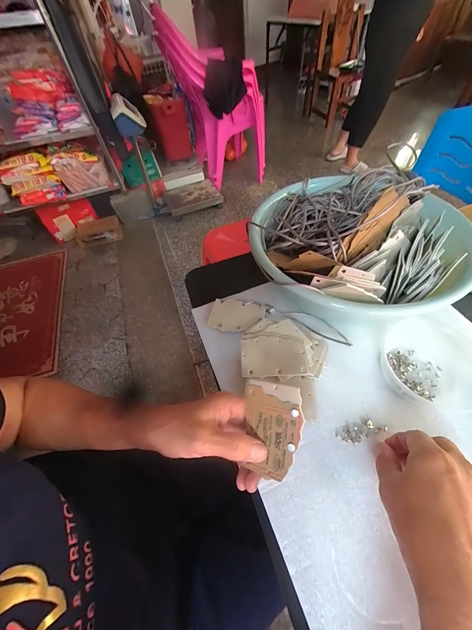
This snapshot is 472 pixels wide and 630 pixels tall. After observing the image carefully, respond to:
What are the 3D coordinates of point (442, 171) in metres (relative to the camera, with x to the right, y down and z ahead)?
(0.726, -0.506, 0.844)

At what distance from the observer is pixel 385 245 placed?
325mm

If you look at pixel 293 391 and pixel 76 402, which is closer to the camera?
pixel 293 391

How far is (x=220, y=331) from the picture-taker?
0.368 meters

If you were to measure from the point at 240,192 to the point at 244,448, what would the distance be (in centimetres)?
219.5

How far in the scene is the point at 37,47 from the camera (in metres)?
1.520

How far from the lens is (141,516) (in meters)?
0.317

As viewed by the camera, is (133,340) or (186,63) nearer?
(133,340)

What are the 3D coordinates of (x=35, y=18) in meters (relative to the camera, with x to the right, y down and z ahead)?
(-0.931, -1.372, 1.111)

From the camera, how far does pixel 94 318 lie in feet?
4.412

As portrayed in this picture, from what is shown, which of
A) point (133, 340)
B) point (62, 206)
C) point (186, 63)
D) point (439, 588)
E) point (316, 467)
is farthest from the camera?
point (62, 206)

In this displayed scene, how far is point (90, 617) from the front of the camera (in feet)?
0.657

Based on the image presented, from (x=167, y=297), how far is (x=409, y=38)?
2178 mm

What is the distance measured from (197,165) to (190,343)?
5.333 feet

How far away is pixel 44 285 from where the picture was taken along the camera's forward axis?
1646 mm

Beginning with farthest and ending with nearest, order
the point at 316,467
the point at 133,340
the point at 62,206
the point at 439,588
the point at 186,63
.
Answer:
1. the point at 62,206
2. the point at 186,63
3. the point at 133,340
4. the point at 316,467
5. the point at 439,588

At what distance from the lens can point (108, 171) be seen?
158.4 centimetres

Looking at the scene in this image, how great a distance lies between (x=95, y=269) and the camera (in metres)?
1.635

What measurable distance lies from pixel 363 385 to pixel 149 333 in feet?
3.790

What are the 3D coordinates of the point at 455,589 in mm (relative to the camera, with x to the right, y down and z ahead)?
(131, 163, 143)

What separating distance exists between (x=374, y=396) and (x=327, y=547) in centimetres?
16.6

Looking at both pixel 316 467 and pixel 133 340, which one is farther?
pixel 133 340

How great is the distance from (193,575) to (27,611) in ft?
0.739
